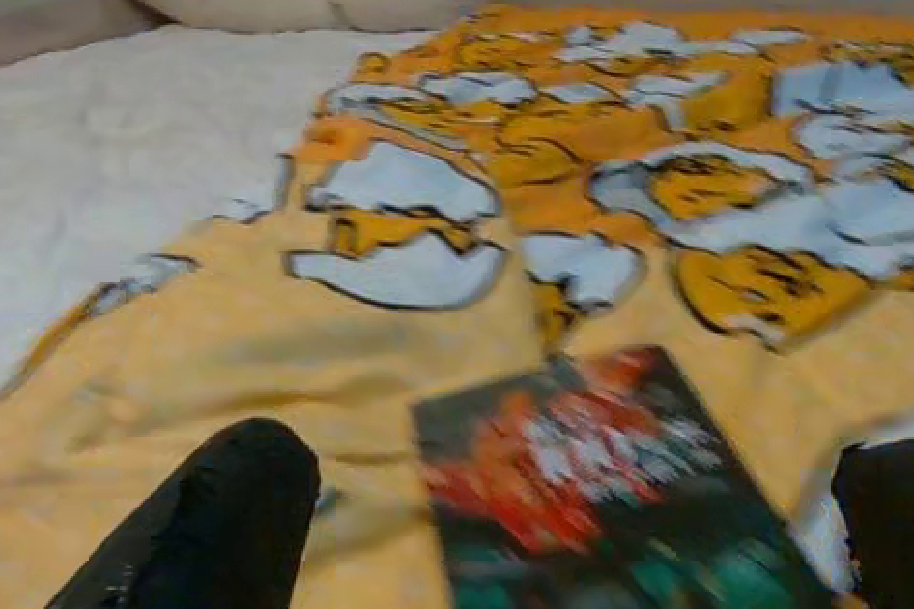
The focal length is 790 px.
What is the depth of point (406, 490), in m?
0.359
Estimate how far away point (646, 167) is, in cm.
68.9
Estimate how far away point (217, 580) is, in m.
0.073
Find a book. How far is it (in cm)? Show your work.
Pixel: (621, 544)
Endpoints: (453, 591), (761, 497)
Size in pixels = sqrt((761 - 453)^2 + (591 - 497)^2) = 322 px
Actual size: about 13.3 cm
Distance = focal length * actual size / size in pixels = 790 * 13.3 / 322 = 32.6 cm
